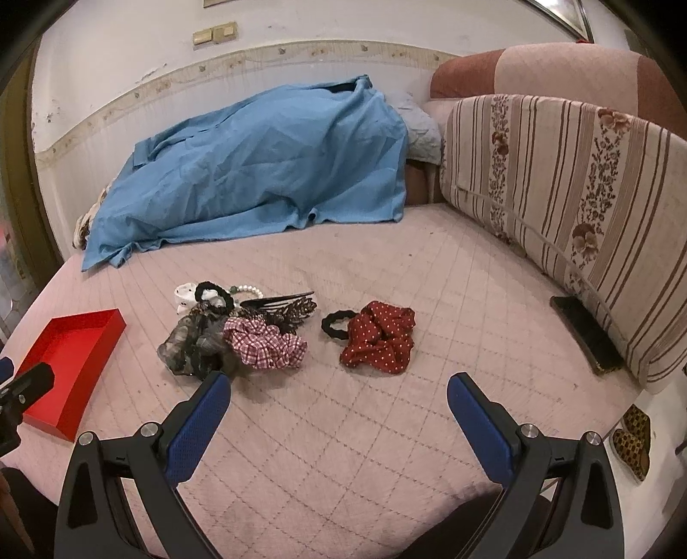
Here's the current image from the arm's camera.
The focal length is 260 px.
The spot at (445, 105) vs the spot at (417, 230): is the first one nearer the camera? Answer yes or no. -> no
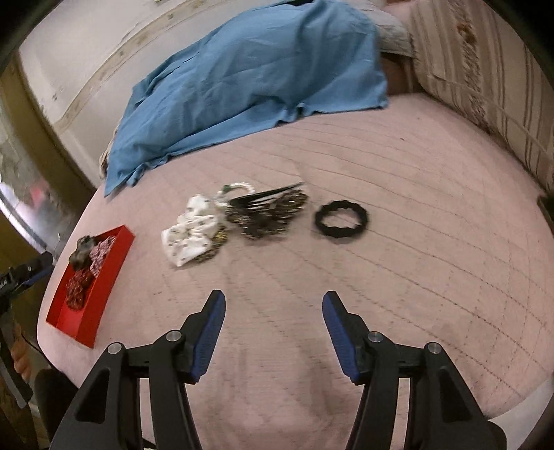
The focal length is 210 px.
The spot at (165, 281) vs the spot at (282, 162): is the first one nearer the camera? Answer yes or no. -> yes
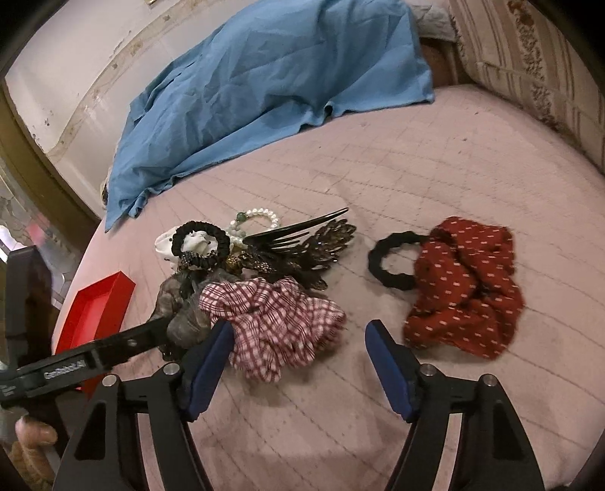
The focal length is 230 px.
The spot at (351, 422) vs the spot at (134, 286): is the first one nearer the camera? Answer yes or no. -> yes
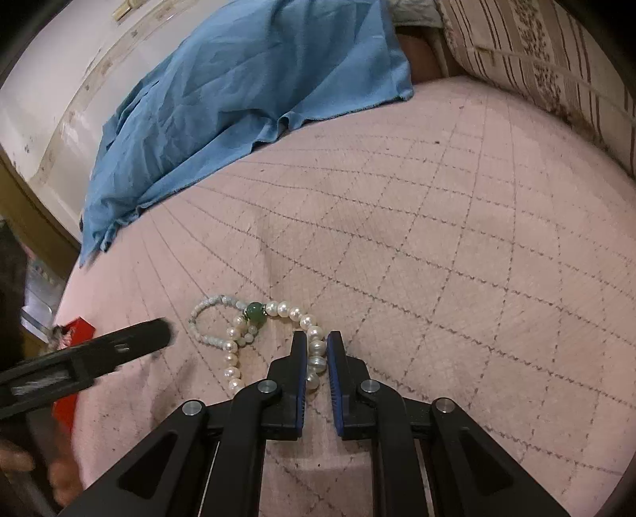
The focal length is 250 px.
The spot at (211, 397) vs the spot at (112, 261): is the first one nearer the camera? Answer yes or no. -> yes
